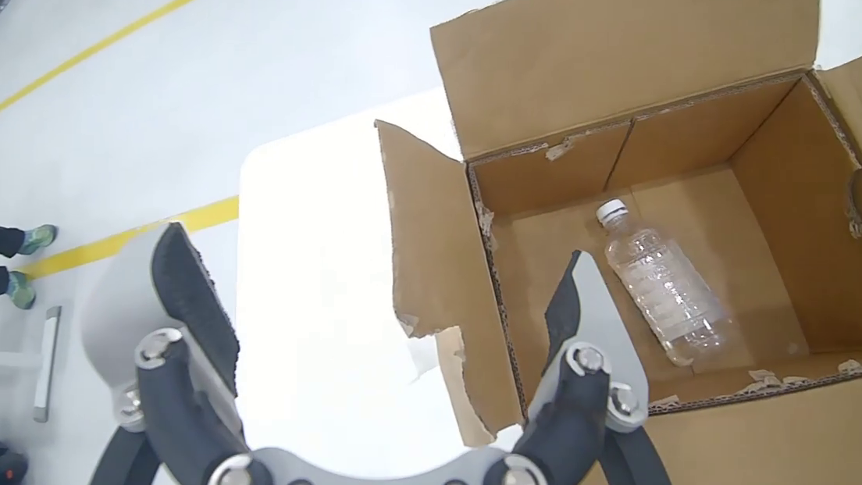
The bottle length, in m?

Measured end to end, the bottle is approximately 0.192 metres.

What is the distance between the camera and the bottle, in m?

The camera is separated from the bottle by 0.365 metres.

